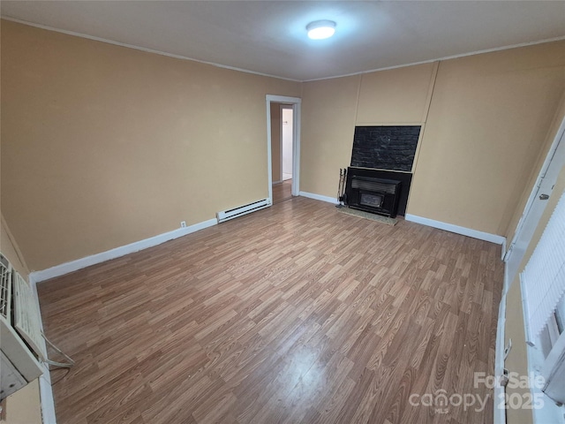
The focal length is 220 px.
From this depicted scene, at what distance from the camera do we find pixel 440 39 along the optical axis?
7.26ft

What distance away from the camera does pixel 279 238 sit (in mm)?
3205

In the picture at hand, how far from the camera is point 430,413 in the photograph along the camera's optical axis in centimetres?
124

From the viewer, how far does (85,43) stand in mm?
2096

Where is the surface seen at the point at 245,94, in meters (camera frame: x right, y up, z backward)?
(-0.59, 1.88, -3.52)

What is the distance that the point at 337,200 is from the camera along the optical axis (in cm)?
457

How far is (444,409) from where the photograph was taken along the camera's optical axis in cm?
126

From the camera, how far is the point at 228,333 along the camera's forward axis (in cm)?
173

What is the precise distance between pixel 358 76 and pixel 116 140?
3651 mm

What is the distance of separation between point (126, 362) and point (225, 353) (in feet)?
2.19

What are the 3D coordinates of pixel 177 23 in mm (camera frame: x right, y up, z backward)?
(-883, 1591, -1853)

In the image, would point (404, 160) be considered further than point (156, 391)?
Yes

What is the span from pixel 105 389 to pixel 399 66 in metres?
4.68

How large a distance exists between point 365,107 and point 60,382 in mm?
4641

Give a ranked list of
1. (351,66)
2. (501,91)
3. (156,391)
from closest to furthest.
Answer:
1. (156,391)
2. (501,91)
3. (351,66)

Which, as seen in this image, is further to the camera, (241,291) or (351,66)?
(351,66)

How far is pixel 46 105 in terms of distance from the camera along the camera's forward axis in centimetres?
201

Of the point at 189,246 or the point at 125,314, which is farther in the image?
the point at 189,246

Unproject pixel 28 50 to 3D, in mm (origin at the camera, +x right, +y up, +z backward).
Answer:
(-2153, 1366, -1861)

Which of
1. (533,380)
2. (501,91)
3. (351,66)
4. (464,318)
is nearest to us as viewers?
(533,380)

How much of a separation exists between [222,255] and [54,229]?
171 centimetres

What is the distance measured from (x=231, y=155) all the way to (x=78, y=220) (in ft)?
6.90

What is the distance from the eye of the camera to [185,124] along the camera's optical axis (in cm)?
294
